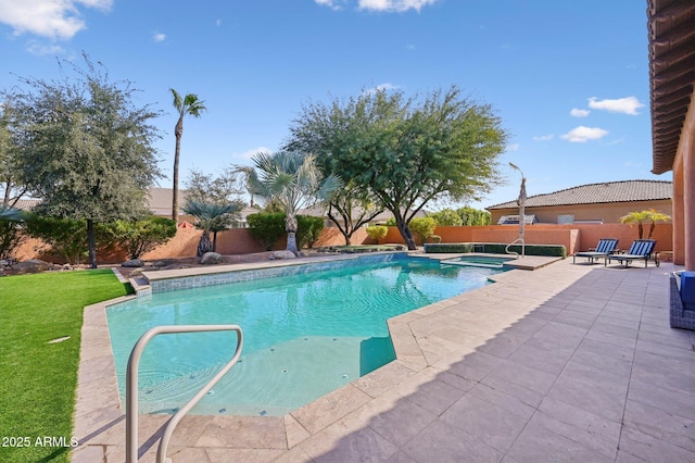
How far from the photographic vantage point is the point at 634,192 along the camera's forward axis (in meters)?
22.5

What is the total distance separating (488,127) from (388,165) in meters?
6.27

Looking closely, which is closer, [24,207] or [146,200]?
[146,200]

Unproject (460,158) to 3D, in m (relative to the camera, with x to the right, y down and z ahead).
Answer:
(6.54, -4.22, 17.80)

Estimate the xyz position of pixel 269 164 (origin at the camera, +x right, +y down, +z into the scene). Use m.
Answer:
(-3.94, -3.39, 15.70)

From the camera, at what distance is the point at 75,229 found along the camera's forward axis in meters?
13.0

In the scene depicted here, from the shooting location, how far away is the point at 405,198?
20.0 metres

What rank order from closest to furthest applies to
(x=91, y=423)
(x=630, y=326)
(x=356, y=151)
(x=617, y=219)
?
(x=91, y=423) < (x=630, y=326) < (x=356, y=151) < (x=617, y=219)

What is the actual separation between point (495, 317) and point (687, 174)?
5.89 metres

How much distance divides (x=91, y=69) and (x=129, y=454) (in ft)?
52.9

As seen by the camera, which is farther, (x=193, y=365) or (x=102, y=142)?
(x=102, y=142)

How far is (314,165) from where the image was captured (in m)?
16.6

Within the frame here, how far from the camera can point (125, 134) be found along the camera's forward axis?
12945 millimetres

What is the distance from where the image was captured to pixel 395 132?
692 inches

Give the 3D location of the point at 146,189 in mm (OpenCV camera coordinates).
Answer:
(-9279, -1926, 14234)

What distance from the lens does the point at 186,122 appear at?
66.2 ft

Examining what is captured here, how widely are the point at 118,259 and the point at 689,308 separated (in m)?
19.2

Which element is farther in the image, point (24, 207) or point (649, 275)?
point (24, 207)

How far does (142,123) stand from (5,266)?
24.2 feet

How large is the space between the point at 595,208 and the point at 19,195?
37791 millimetres

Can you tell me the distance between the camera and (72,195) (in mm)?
11734

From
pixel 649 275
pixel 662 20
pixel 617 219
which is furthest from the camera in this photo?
pixel 617 219

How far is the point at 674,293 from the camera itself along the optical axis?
5.09 m
